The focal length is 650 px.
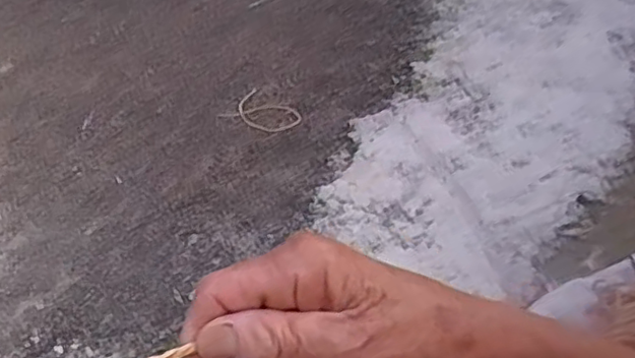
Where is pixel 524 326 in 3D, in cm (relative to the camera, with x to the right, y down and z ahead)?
(8.0, 6.0, 28.1)

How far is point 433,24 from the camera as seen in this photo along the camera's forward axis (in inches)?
87.21

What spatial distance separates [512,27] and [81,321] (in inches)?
66.14

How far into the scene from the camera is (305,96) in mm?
1806

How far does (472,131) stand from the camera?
5.716 feet

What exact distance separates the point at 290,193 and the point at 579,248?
1.903 feet

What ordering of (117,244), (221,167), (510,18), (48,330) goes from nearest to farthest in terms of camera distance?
(48,330), (117,244), (221,167), (510,18)

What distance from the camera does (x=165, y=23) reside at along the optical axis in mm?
2090

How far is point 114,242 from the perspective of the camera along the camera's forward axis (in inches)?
50.15

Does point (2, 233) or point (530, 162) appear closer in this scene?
point (2, 233)

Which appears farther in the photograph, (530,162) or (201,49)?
(201,49)

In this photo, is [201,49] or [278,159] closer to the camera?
[278,159]

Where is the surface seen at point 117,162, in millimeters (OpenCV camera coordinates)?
(-480, -44, 1503)

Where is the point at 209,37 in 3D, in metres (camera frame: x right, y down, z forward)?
(-0.340, -0.440, 2.026)

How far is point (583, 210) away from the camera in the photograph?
5.057ft

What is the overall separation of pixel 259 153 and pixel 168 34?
0.688m

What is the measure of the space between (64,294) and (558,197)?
1052mm

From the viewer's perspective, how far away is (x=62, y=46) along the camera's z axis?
195.4cm

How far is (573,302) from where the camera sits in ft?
4.166

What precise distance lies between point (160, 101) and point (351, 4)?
85.2 cm

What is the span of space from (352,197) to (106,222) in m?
0.534

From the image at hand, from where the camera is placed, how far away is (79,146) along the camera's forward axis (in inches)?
60.66

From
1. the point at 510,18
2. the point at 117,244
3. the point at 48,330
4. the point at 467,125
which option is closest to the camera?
the point at 48,330
